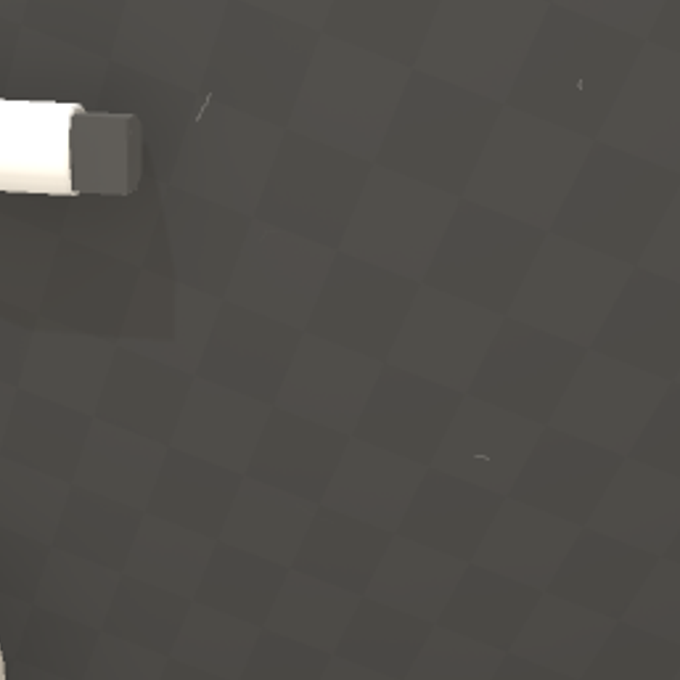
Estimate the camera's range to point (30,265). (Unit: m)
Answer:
0.199
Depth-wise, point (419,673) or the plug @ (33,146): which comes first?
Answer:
plug @ (33,146)
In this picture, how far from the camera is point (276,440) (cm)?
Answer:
21.0
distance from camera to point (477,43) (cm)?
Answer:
18.5
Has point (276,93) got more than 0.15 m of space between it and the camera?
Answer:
Yes.
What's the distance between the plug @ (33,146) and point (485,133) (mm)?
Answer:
83
